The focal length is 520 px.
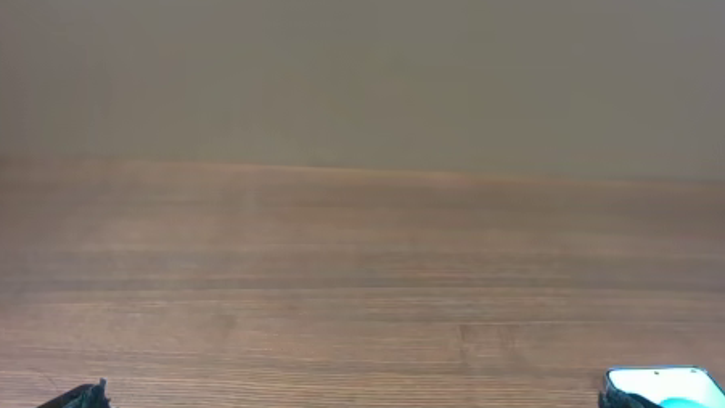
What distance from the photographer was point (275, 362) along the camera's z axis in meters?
0.34

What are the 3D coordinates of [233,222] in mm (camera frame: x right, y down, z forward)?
(-125, 18, 508)

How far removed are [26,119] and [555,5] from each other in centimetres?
60.6

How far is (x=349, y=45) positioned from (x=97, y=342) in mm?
384

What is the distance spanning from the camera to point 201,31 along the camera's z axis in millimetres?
565

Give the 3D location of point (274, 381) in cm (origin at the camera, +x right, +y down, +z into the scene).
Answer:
(-5.6, 11.3, 32.6)

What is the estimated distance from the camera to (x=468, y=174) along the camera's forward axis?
0.63 metres

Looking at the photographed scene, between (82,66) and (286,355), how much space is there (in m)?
0.43

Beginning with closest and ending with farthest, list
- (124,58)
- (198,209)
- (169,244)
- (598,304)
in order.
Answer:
(598,304) < (169,244) < (198,209) < (124,58)

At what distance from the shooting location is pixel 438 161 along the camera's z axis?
0.64 m

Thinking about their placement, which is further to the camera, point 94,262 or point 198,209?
point 198,209

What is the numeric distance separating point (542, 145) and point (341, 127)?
0.24 metres

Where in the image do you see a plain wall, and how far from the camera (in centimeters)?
(365, 37), 56.8 centimeters

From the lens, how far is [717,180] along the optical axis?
647 millimetres

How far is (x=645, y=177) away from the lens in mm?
644

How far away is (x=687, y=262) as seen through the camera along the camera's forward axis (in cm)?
47.4

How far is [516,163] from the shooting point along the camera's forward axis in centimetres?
63.6

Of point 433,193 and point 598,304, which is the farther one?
point 433,193
